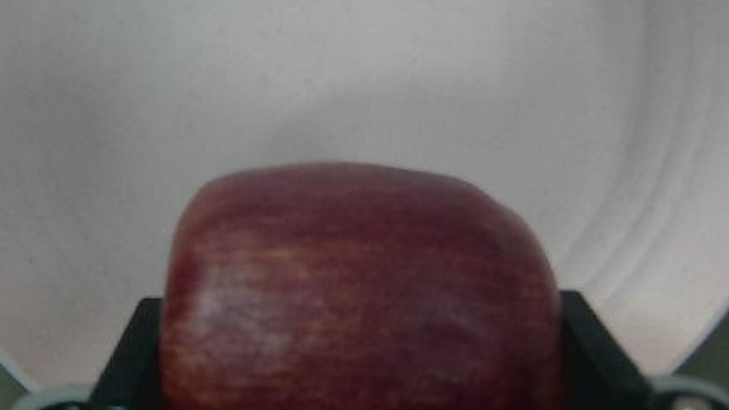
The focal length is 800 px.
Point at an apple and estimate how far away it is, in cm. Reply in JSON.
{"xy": [362, 359], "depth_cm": 11.1}
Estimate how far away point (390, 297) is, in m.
0.115
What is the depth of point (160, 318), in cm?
12.9
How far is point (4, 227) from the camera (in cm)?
19.1
